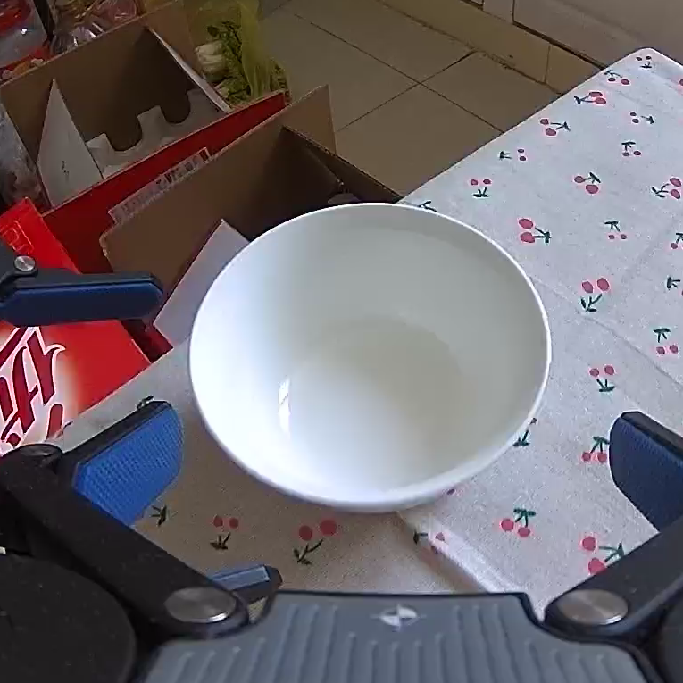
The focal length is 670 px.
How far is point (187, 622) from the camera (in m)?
0.052
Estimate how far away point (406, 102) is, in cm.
128.7
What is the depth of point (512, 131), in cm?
34.5
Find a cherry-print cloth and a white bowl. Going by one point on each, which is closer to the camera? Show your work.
Cherry-print cloth: pixel (680, 237), depth ≈ 29.3 cm
White bowl: pixel (373, 349), depth ≈ 25.7 cm
Comparison: 25.7 < 29.3
Closer: white bowl
